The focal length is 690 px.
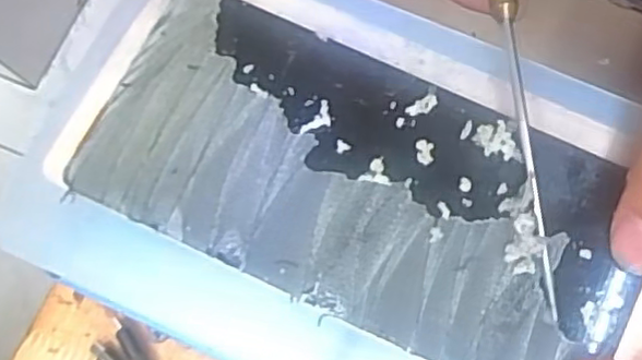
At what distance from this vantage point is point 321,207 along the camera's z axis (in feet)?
0.61

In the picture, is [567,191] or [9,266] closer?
[567,191]

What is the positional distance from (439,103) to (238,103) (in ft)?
0.18

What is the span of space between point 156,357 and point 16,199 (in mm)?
888

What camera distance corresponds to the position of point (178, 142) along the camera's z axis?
19.8 cm

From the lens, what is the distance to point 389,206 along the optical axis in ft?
0.60

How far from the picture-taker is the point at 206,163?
19.5cm

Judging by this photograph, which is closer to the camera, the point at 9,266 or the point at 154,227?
the point at 154,227

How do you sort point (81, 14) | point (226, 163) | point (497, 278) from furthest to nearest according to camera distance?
1. point (81, 14)
2. point (226, 163)
3. point (497, 278)

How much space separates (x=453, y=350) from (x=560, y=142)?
64 millimetres

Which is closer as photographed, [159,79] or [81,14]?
[159,79]

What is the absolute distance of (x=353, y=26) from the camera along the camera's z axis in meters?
0.20

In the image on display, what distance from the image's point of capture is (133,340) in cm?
31.8

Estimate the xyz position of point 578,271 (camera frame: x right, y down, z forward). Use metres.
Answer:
(0.066, 0.023, 0.169)

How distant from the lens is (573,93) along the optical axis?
0.19m

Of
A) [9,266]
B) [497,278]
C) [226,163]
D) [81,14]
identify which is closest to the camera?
[497,278]

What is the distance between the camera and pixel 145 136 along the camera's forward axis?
0.20m

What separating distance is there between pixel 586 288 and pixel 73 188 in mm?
138

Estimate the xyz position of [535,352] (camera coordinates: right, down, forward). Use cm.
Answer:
(5.4, 4.4, 16.5)

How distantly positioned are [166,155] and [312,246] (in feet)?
0.16

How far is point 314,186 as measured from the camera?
189 millimetres

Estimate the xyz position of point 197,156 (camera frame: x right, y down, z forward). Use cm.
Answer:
(-3.2, -0.6, 19.6)
